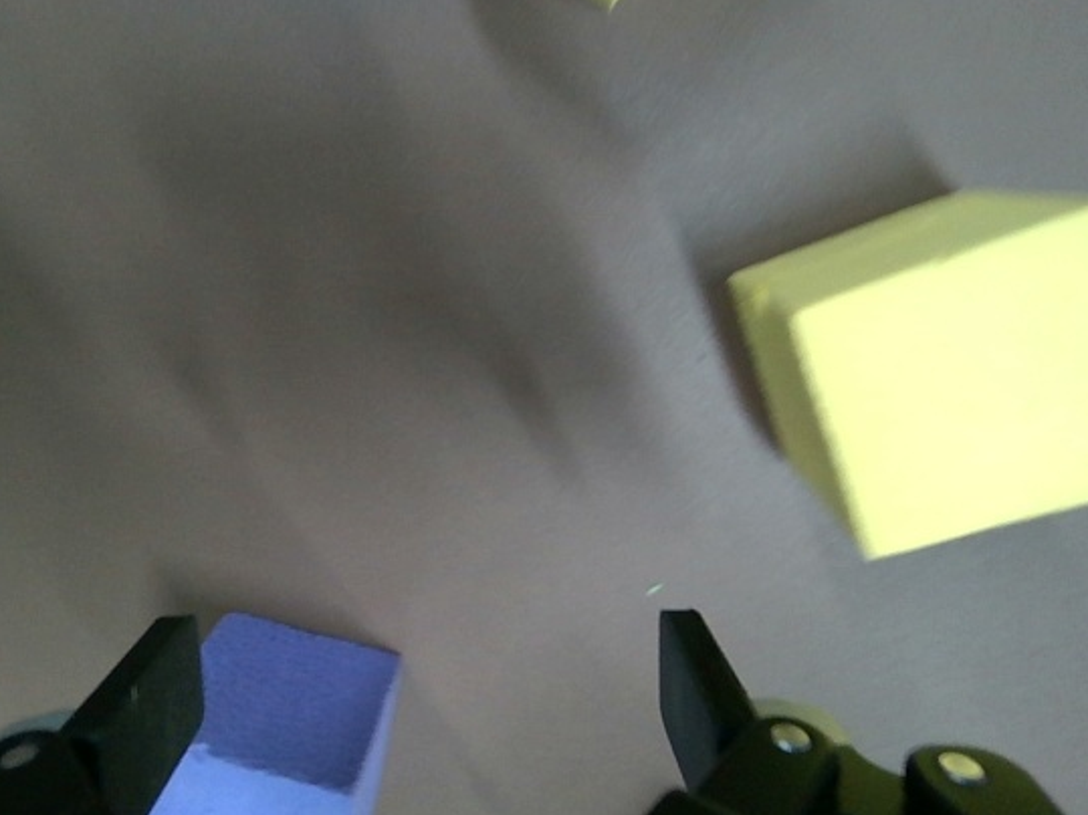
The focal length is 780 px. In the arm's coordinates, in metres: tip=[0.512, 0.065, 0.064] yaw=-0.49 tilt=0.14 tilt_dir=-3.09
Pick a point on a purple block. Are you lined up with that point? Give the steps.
Purple block: pixel (291, 739)
Spot straight below the gripper: (472, 495)
Error right in the picture ≈ -0.043 m
Error up in the picture ≈ -0.051 m
Picture right, in the arm's axes = (cos(yaw), sin(yaw)) = (cos(-0.49), sin(-0.49)) = (0.882, -0.471)
Picture up, in the arm's axes = (-sin(yaw), cos(yaw)) = (0.471, 0.882)
Move = error right × picture right + error up × picture up = -0.043 × (0.882, -0.471) + (-0.051) × (0.471, 0.882) = (-0.062, -0.025) m
Target = tip + move = (0.512, 0.065) + (-0.062, -0.025) = (0.450, 0.040) m
Length of the move = √((-0.062)² + (-0.025)²) = 0.067 m
Lined up (within 0.02 m)? 0.067 ≥ 0.02, so no
